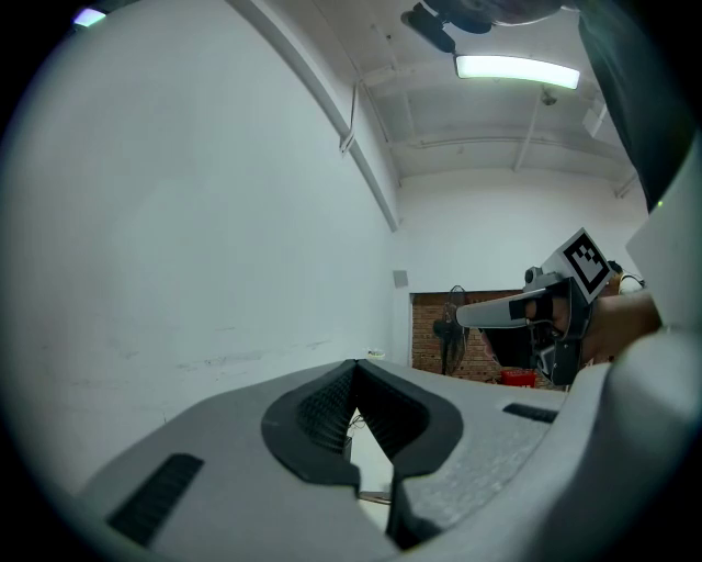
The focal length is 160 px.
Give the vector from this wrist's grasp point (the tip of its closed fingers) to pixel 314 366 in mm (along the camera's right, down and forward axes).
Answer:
(-146, 261, 450)

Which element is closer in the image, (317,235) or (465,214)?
(317,235)

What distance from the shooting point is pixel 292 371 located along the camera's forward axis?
463mm

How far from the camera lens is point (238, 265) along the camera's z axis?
1.114ft

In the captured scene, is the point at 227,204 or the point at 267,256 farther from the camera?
the point at 267,256

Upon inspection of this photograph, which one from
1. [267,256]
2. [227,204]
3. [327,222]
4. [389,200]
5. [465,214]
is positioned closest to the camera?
[227,204]

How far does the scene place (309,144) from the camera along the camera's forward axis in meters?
0.562

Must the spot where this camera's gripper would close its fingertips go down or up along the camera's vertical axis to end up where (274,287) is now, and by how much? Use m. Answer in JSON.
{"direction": "up", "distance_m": 0.034}

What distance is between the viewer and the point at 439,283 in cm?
175.5

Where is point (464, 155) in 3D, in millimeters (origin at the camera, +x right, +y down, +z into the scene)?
(1516, -1685, 1663)

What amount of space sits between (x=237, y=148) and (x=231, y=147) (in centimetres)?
1.6

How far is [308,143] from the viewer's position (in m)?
0.556

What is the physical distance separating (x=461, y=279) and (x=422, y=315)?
0.633 metres

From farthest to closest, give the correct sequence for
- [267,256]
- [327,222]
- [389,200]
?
[389,200] → [327,222] → [267,256]

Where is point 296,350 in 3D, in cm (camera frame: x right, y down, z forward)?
(-17.5, 22.5, 49.0)

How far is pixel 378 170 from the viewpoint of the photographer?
1272 millimetres

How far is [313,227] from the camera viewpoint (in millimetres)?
591

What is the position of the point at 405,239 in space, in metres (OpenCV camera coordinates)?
(0.656, -0.497, 1.955)

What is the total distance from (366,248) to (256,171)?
0.818 metres

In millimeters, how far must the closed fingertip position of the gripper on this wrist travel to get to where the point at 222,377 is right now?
370

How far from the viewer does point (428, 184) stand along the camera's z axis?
80.31 inches

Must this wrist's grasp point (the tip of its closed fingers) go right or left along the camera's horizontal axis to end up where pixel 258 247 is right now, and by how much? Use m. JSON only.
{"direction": "left", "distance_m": 0.248}

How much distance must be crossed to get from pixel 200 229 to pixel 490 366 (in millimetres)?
2534

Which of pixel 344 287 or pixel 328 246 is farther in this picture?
pixel 344 287

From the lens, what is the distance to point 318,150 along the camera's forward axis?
0.619m

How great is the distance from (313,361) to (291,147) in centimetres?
77.0

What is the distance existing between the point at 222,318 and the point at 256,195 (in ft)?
1.036
